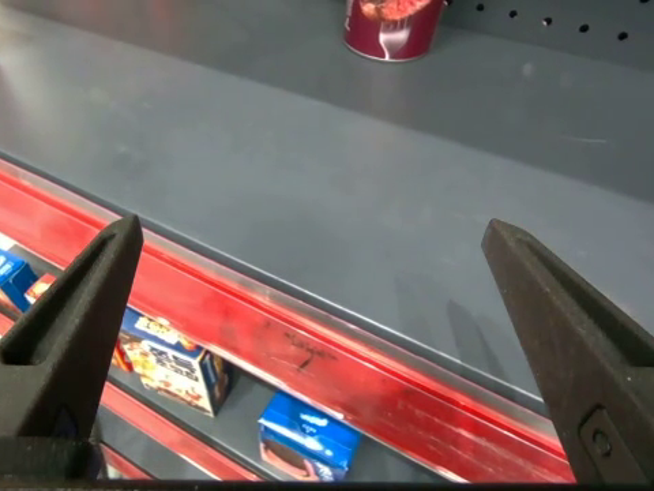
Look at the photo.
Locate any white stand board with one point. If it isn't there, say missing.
missing
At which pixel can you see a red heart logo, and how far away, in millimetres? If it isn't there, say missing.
missing
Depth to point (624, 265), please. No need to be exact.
Roughly 203 mm
